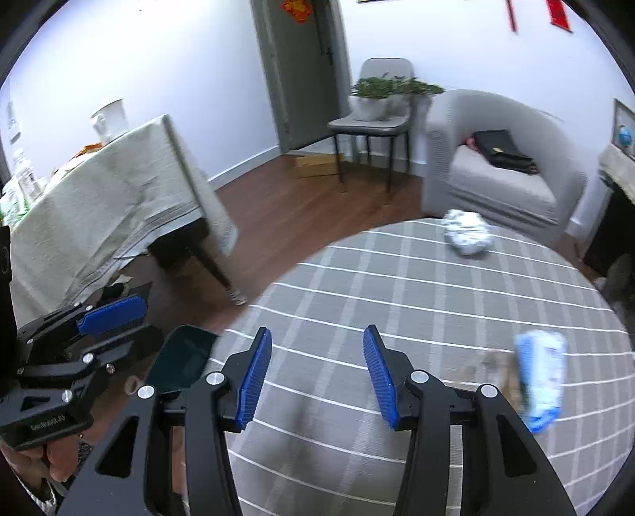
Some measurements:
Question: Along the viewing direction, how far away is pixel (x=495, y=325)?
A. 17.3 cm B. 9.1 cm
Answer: A

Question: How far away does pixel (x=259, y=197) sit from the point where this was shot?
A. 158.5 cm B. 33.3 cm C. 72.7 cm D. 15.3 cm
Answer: A

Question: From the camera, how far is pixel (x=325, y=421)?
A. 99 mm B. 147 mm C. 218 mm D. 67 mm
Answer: B

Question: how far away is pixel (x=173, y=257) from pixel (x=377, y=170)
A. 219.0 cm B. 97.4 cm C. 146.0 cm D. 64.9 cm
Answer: C

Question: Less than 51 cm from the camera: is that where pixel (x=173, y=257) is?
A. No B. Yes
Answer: A

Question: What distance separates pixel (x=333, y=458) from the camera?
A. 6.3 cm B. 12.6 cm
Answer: B

